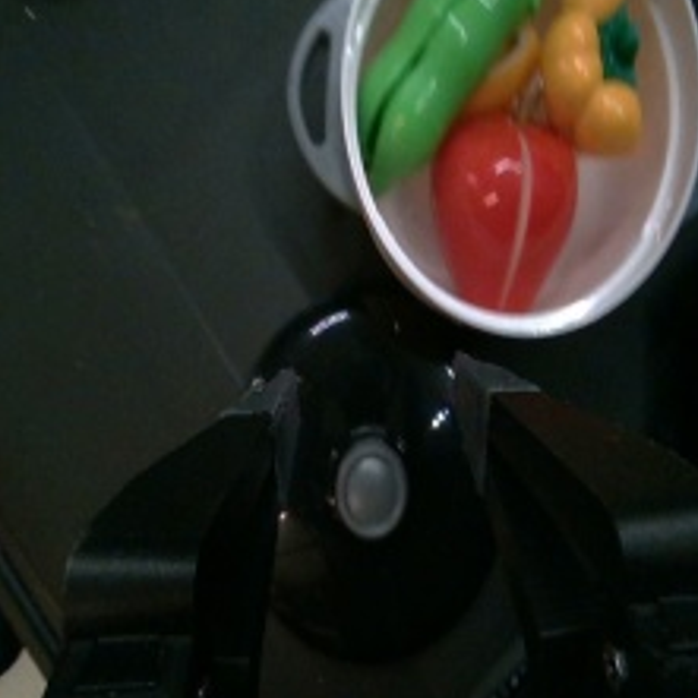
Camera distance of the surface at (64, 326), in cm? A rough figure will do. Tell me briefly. In this image, the depth of the surface at (64, 326) is roughly 23 cm.
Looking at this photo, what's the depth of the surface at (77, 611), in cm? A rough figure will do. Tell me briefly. The surface at (77, 611) is at a depth of 7 cm.
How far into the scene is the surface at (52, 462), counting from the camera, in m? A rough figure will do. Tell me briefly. The surface at (52, 462) is at a depth of 0.23 m.
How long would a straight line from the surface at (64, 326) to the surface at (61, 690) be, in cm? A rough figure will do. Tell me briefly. Straight-line distance, the surface at (64, 326) to the surface at (61, 690): 20 cm.
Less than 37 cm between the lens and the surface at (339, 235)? yep
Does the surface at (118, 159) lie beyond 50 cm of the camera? nope
